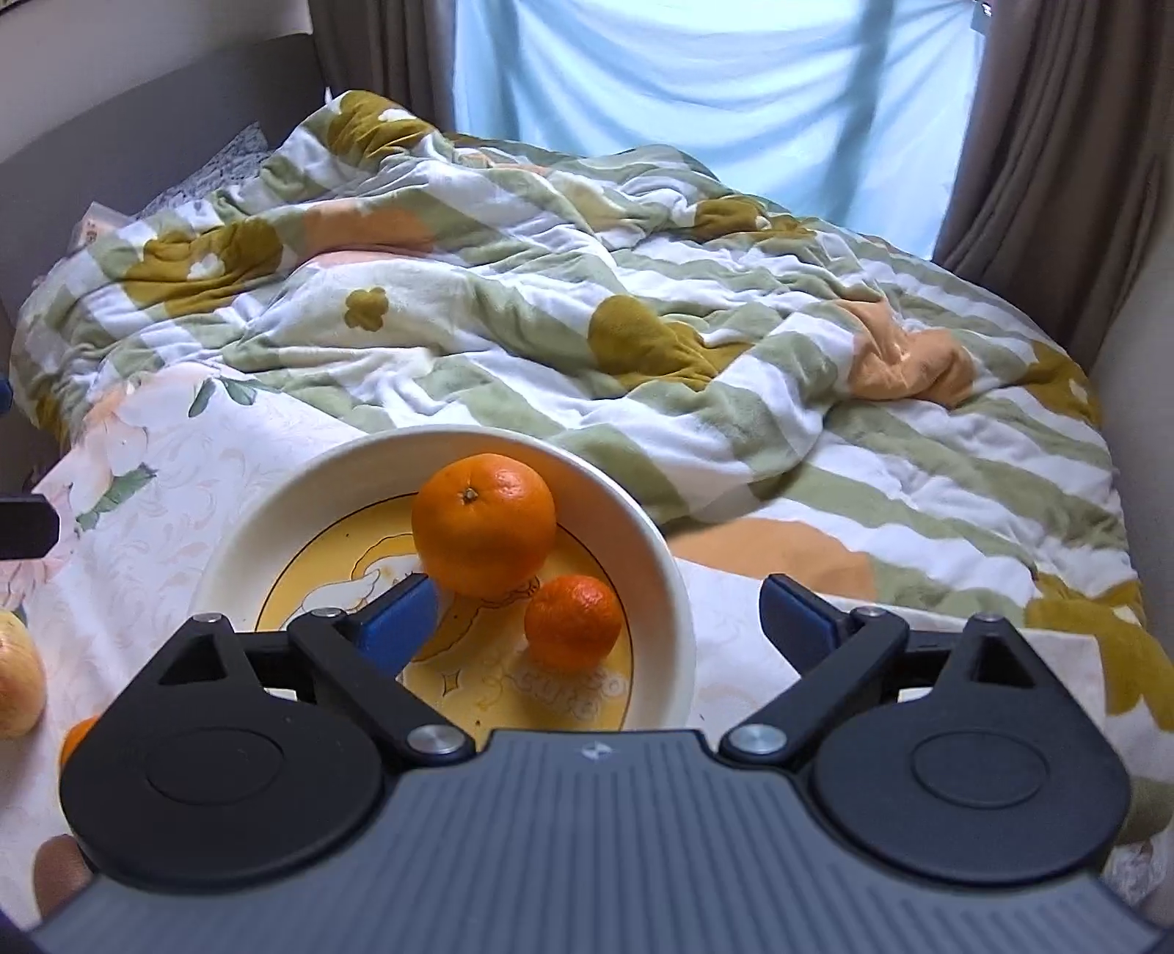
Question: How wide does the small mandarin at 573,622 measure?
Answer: 3.7 cm

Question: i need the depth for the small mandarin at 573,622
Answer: 18.3 cm

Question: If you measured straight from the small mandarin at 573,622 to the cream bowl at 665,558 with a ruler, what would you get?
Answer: 4.1 cm

